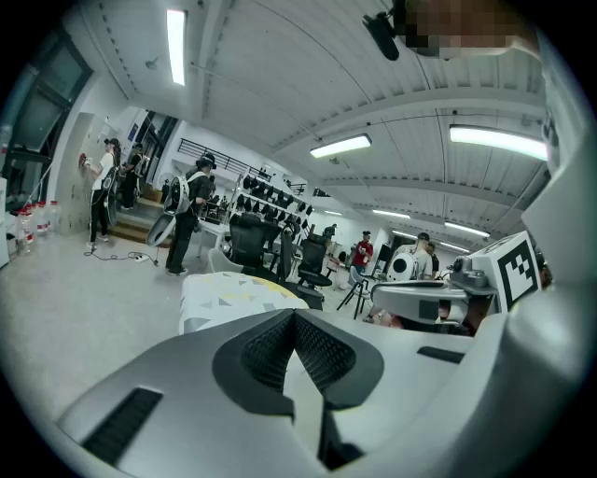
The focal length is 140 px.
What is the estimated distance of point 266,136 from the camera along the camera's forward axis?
2859 mm

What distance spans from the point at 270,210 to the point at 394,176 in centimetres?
301.0

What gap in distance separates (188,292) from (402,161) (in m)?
3.362

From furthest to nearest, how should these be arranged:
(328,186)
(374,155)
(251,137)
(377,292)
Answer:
(328,186) → (251,137) → (374,155) → (377,292)

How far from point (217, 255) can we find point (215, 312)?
2.077 feet

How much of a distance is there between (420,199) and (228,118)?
510.7cm

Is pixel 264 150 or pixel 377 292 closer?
pixel 377 292

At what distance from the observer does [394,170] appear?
247.7 centimetres

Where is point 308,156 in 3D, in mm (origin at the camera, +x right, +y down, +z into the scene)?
(294, -2138, 3313)

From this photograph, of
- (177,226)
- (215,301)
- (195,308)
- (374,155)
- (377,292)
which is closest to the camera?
(377,292)

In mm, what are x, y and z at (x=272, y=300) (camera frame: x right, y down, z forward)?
(-131, 333, 730)

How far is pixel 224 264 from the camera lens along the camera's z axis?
1.103 meters

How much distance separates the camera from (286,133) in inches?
100.19

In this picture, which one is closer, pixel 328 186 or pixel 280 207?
pixel 280 207

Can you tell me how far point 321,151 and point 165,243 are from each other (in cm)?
341.1

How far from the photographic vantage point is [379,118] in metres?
1.417

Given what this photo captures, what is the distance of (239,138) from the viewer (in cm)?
284.9

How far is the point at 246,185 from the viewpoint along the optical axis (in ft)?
9.014

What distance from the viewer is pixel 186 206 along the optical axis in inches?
55.65

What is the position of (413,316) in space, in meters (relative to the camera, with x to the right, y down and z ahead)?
(0.109, 0.073, 0.100)

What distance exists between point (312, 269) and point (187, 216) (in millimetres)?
2140

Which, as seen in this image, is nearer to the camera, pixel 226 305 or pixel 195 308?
pixel 195 308

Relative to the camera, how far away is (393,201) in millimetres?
3945
